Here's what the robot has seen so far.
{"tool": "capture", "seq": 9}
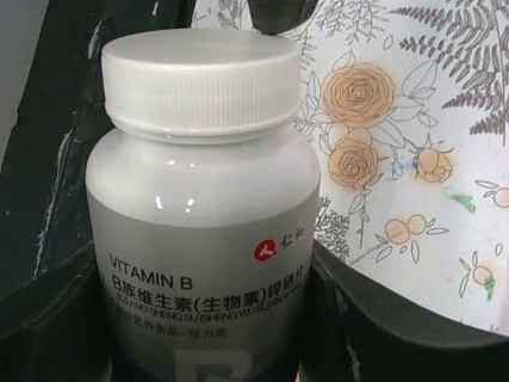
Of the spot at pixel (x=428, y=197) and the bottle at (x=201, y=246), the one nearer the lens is the bottle at (x=201, y=246).
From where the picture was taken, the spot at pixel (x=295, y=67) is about 85 millimeters away.
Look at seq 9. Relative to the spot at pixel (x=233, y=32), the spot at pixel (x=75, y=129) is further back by 218 millimeters.
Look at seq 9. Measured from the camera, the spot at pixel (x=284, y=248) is 91 millimeters away.
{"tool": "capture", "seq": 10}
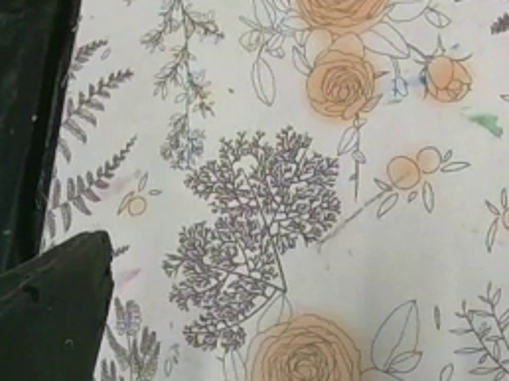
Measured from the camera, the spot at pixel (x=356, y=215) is 275 millimeters away.
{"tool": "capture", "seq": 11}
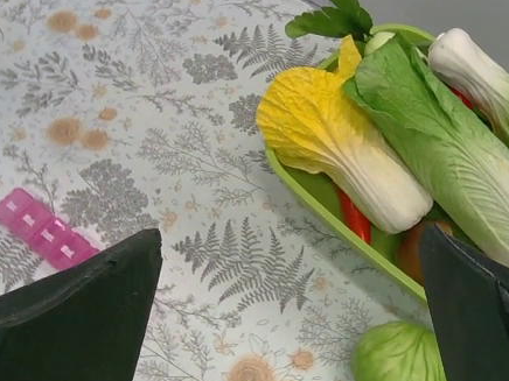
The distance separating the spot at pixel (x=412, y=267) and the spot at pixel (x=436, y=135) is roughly 134 millimeters.
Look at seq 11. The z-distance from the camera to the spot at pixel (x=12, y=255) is 512 millimeters.
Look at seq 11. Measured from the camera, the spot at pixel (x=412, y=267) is 443 millimeters away.
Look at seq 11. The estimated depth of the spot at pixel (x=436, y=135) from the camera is 394 millimeters.
